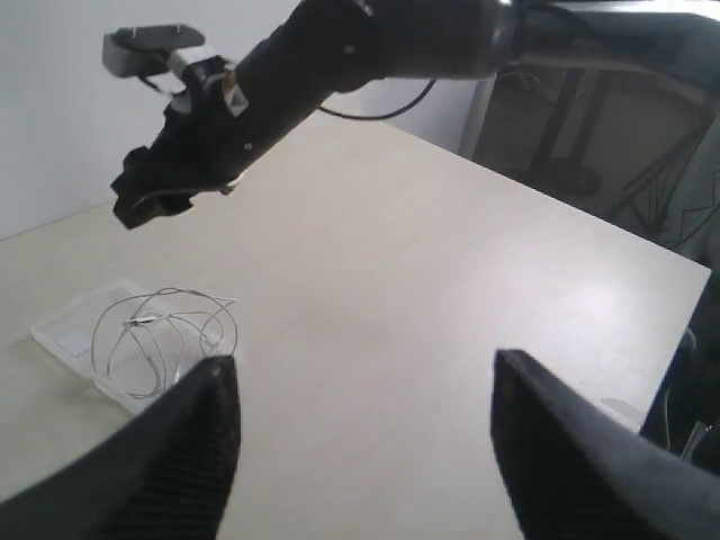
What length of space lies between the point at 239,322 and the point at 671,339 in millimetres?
540

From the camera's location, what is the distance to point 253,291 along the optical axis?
0.678 m

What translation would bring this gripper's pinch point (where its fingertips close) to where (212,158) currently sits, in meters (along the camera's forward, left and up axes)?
(0.325, 0.119, 0.101)

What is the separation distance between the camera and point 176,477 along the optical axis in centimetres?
8.4

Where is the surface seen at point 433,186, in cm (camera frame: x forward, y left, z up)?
(95.5, -13.0, 10.1)

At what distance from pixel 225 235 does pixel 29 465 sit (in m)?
0.366

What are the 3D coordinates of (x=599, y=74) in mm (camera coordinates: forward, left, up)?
(2563, -1105, 780)

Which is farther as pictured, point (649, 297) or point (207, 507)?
point (649, 297)

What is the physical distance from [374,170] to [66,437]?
63.6 centimetres

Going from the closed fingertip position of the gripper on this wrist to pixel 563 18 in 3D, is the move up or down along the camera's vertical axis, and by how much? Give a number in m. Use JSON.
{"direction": "up", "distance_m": 0.178}

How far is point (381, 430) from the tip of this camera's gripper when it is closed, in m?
0.448

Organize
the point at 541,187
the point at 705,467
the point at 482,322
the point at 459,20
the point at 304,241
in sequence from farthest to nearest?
the point at 541,187 → the point at 304,241 → the point at 482,322 → the point at 705,467 → the point at 459,20

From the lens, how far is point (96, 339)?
583 mm

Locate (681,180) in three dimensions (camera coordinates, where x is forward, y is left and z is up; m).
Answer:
(2.263, -1.307, 0.260)

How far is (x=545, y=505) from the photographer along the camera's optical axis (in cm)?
9.2

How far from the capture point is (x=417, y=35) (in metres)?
0.355

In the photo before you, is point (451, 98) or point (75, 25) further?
point (451, 98)

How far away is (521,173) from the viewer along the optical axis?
270.2 cm

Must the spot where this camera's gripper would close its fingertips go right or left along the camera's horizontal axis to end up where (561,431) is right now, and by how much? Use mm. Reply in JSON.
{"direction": "right", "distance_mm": 29}

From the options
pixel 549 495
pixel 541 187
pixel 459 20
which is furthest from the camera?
pixel 541 187

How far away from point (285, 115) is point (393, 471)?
329 mm

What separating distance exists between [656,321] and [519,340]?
21.0 centimetres

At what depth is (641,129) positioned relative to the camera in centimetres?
272.6

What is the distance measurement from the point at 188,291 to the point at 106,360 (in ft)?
0.414

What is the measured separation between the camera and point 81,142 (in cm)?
71.4

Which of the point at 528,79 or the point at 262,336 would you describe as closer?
the point at 262,336

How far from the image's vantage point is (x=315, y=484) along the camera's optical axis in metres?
0.487
